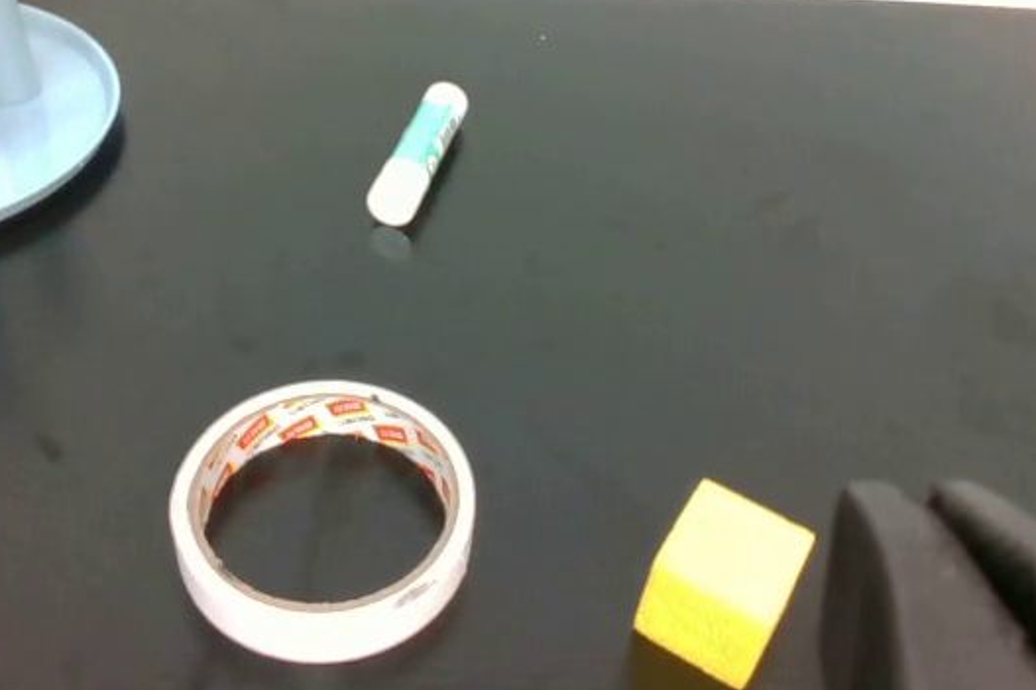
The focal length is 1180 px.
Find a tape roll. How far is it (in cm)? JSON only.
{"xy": [287, 630], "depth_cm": 33.9}
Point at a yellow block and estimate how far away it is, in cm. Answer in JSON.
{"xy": [730, 561], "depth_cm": 33.9}
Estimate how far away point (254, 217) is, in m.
0.499
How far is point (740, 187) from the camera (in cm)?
53.4
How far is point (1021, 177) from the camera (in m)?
0.549
